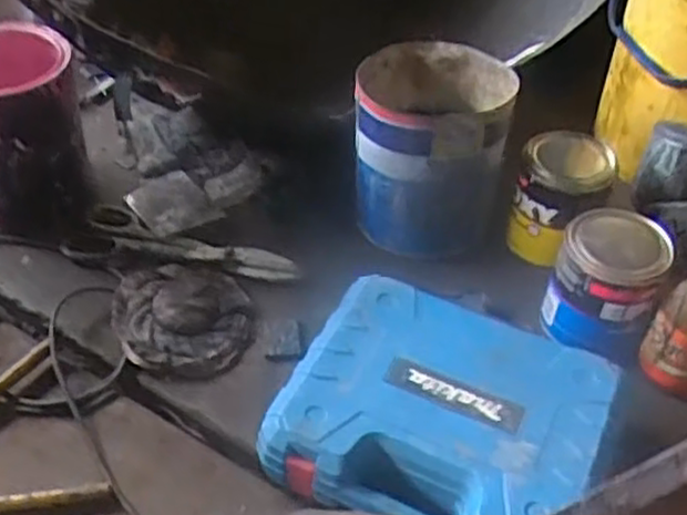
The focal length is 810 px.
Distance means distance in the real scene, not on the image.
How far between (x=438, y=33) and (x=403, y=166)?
43.1 cm

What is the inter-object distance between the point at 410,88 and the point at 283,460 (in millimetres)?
435

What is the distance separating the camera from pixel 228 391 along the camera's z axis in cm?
82.0

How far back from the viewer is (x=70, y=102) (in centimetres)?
89.5

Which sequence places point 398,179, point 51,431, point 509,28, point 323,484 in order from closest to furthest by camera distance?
point 323,484
point 51,431
point 398,179
point 509,28

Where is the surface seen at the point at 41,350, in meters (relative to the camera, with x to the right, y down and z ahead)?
(-0.307, 0.095, 0.801)

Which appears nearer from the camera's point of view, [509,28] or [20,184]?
[20,184]

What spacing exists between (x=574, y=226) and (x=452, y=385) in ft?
0.689

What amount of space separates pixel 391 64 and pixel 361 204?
16.2 centimetres

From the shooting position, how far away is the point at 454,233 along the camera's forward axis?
37.02 inches

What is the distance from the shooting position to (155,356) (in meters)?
0.822

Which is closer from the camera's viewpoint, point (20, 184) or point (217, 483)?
point (217, 483)

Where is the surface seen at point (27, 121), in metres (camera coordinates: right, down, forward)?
(-0.343, -0.148, 0.851)

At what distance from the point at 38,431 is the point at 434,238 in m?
0.473

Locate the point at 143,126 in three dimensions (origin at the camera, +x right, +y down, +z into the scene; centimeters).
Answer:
(-27.3, -17.9, 108.4)

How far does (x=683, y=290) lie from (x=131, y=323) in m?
0.535

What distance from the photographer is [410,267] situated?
2.863 feet

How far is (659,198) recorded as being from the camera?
3.002ft

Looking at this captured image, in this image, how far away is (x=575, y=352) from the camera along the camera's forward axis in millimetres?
781

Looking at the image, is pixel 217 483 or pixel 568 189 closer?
pixel 217 483

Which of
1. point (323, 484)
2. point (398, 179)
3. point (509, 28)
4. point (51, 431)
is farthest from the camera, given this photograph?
point (509, 28)

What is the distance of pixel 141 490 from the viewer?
73.0 centimetres

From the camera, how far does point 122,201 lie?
0.985 m
